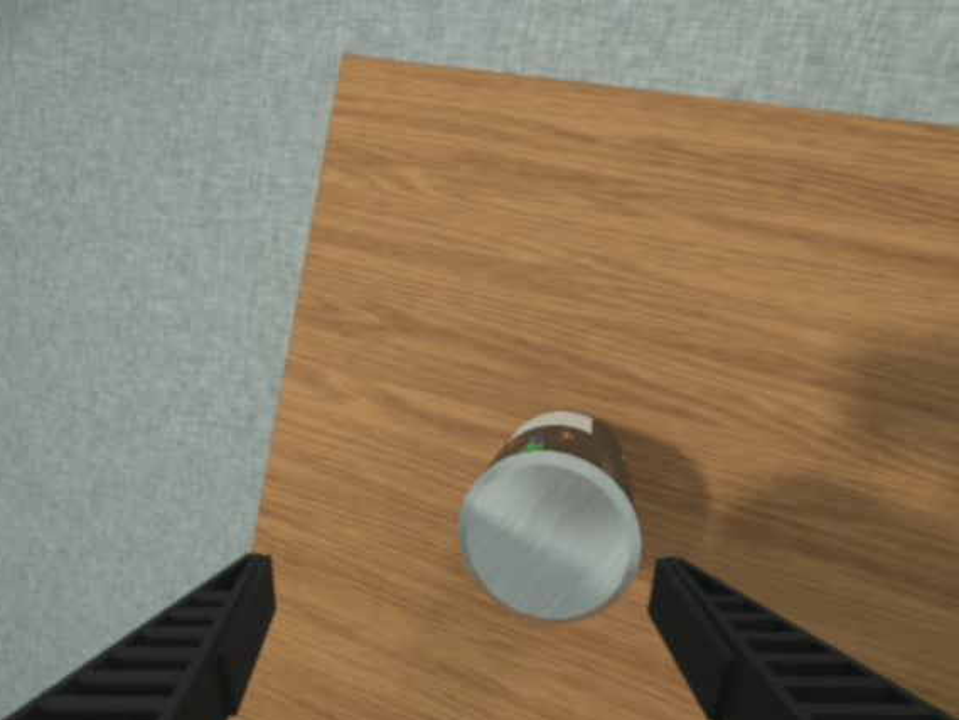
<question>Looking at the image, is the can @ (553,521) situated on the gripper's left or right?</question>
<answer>right</answer>
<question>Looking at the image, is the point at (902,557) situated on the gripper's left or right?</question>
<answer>right</answer>
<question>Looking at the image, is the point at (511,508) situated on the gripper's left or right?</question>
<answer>right</answer>
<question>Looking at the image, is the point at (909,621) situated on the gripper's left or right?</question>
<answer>right</answer>
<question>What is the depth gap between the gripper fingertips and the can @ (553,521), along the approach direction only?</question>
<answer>62 millimetres</answer>
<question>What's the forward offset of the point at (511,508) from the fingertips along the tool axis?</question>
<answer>67 millimetres</answer>
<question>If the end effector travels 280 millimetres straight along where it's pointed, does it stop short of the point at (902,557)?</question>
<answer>no</answer>
